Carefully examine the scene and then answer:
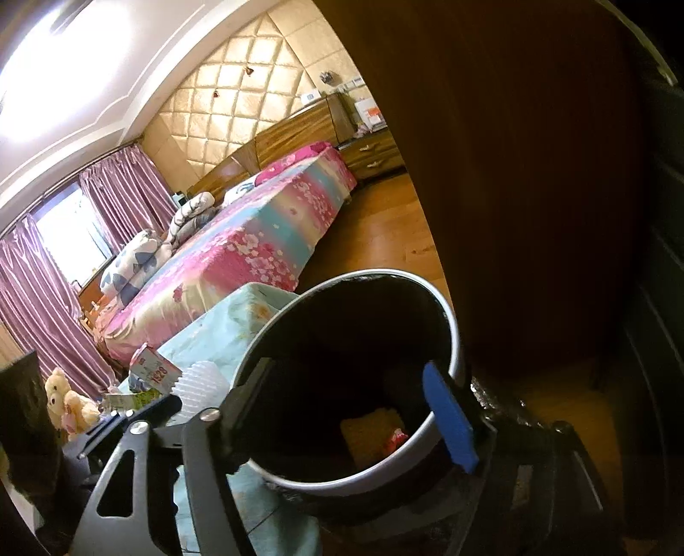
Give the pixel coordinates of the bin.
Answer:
[449,337]

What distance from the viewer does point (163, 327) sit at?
0.794 meters

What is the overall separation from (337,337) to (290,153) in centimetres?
217.5

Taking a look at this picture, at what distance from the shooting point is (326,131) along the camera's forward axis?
182.1 cm

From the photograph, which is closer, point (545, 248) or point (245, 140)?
point (545, 248)

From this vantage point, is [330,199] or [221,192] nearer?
[330,199]

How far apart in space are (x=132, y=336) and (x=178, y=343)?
3.012 ft

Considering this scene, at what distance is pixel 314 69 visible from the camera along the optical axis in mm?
1565

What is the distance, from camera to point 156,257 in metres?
1.384

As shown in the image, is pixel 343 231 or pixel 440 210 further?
pixel 343 231

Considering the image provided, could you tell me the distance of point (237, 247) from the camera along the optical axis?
824mm

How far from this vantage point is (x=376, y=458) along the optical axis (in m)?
0.228

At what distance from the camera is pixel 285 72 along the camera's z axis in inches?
62.86

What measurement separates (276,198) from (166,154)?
7.773 ft

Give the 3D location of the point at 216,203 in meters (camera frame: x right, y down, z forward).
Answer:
(-1.234, -0.854, 2.181)

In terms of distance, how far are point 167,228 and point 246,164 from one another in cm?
123.2

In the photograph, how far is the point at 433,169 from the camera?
0.241 meters

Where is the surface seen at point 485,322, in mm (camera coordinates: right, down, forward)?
(197, 41, 338)
